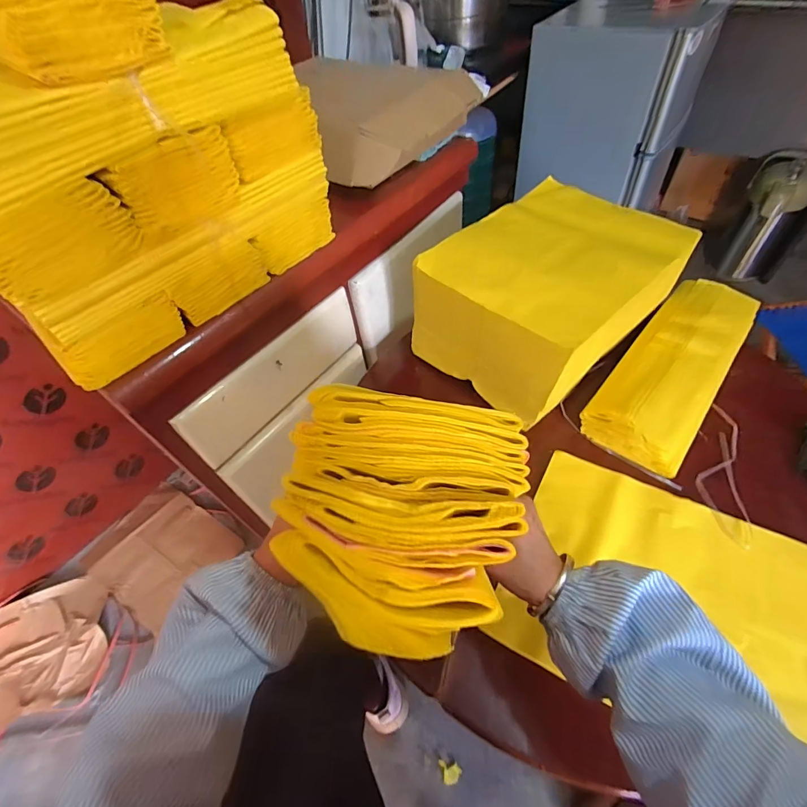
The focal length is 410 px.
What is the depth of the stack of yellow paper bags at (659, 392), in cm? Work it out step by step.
Opposite edges: (715, 281), (624, 458)
Real span ≈ 31.0 cm
Span in the image = √((715 - 624)² + (458 - 281)²) = 199 px
Distance from the camera = focal length × real span / span in the image = 410 × 31.0 / 199 = 63.9 cm
